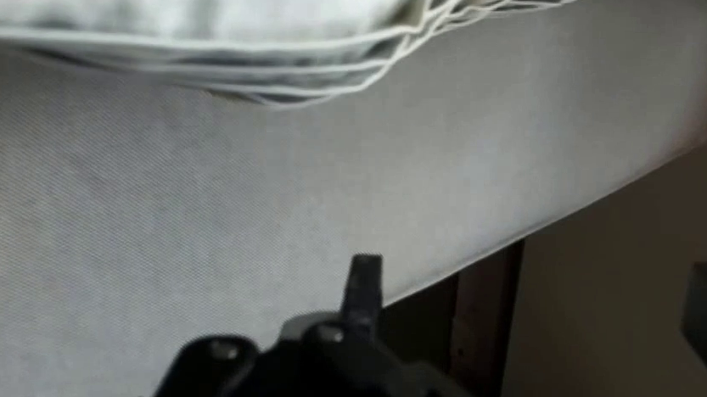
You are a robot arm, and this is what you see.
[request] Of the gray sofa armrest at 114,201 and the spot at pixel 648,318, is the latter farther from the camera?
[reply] Yes.
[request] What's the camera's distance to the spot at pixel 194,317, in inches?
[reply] Approximately 13.5 in.
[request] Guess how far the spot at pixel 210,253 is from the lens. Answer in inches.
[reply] Roughly 13.1 in from the viewpoint.
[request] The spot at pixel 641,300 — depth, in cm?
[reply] I'd say 82.4 cm.
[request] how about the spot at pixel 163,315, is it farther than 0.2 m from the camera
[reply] Yes.
